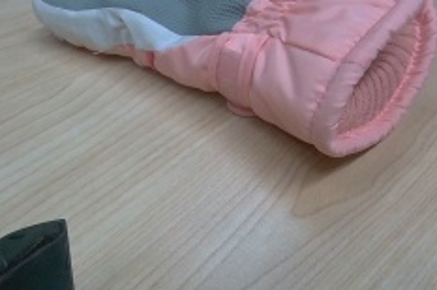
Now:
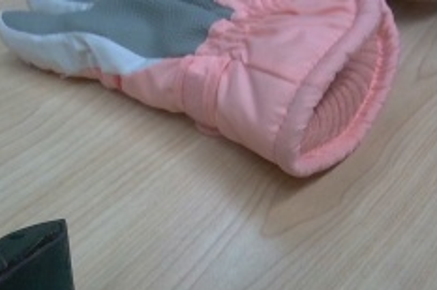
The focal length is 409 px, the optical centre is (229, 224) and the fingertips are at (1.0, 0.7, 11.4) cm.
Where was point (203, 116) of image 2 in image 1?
[237, 95]
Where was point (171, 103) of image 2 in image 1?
[204, 82]
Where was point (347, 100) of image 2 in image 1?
[384, 83]
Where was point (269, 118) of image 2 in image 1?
[306, 96]
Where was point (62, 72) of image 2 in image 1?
[95, 48]
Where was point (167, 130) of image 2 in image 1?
[199, 108]
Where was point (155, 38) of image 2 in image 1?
[191, 15]
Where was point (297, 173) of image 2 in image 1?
[332, 152]
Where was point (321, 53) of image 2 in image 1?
[363, 30]
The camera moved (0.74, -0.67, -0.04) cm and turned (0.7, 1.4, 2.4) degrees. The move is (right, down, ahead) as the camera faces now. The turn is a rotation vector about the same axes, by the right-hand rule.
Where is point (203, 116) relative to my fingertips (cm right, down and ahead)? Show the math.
In image 1: (237, 95)
Lens distortion: small
Without the rotation = (237, 95) rotated by (-0.7, -1.4, -2.4) degrees = (222, 100)
Shift in x = 222 - 203 = 19 px
Pixels from centre = 222 - 229 = -7 px
Depth = (focal length * move right - pixels from centre * move ahead) / shift = (409 * 0.74 - (-7) * (-0.04)) / 19 = (302.66 - 0.28) / 19 = 302.38 / 19 = 15.9 cm
Right of the camera = (x - centre x) * depth / focal length = (203 - 229) * 15.9 / 409 = -1.0 cm
Down from the camera = (y - centre y) * depth / focal length = (116 - 224) * 15.9 / 409 = -4.2 cm
Offset = (right, down, depth) - fingertips = (-1.0, -4.2, 15.9) - (1.0, 0.7, 11.4) = (-2.0, -4.9, 4.5) cm
If I closed now, would that point be between the fingertips? no
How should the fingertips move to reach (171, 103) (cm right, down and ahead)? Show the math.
In image 1: (204, 82)
Lens distortion: small
Without the rotation = (204, 82) rotated by (-0.7, -1.4, -2.4) degrees = (188, 89)
Shift in x = 188 - 171 = 17 px
Pixels from centre = 188 - 229 = -41 px
Depth = (focal length * move right - pixels from centre * move ahead) / shift = (409 * 0.74 - (-41) * (-0.04)) / 17 = (302.66 - 1.64) / 17 = 301.02 / 17 = 17.7 cm
Right of the camera = (x - centre x) * depth / focal length = (171 - 229) * 17.7 / 409 = -2.5 cm
Down from the camera = (y - centre y) * depth / focal length = (103 - 224) * 17.7 / 409 = -5.2 cm
Offset = (right, down, depth) - fingertips = (-2.5, -5.2, 17.7) - (1.0, 0.7, 11.4) = (-3.5, -5.9, 6.3) cm
If I closed now, would that point be between the fingertips? no
